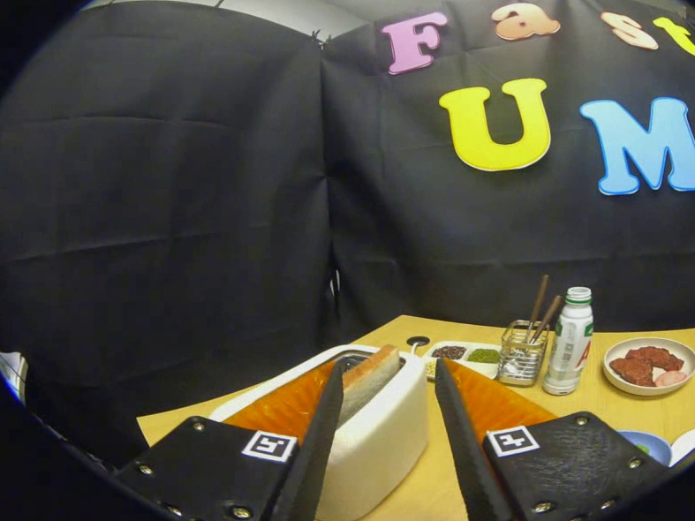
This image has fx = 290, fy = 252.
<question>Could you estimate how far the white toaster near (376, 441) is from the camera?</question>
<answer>7in</answer>
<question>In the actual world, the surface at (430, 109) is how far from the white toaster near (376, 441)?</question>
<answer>38in</answer>
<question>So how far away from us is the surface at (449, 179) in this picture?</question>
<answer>30in</answer>
